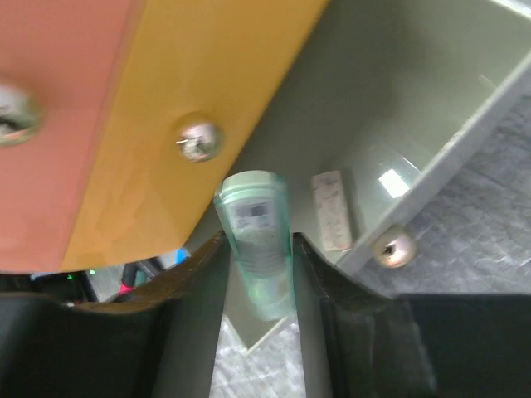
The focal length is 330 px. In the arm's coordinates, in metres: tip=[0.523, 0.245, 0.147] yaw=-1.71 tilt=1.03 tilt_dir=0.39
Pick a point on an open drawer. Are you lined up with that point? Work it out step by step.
Open drawer: at (431, 99)
Going straight down, the gripper lands at: (260, 237)
Error right in the picture ≈ 0.040 m
Error up in the picture ≈ 0.080 m
Picture right, in the arm's axes = (cos(yaw), sin(yaw)) = (cos(-1.71), sin(-1.71)) = (-0.139, -0.990)
Picture up, in the arm's axes = (-sin(yaw), cos(yaw)) = (0.990, -0.139)
Move = error right × picture right + error up × picture up = 0.040 × (-0.139, -0.990) + 0.080 × (0.990, -0.139) = (0.074, -0.051) m
New position = tip + move = (0.523, 0.245) + (0.074, -0.051) = (0.597, 0.194) m
Distance to move = √(0.074² + (-0.051)²) = 0.090 m
Lined up (within 0.02 m)? 0.090 ≥ 0.02, so no
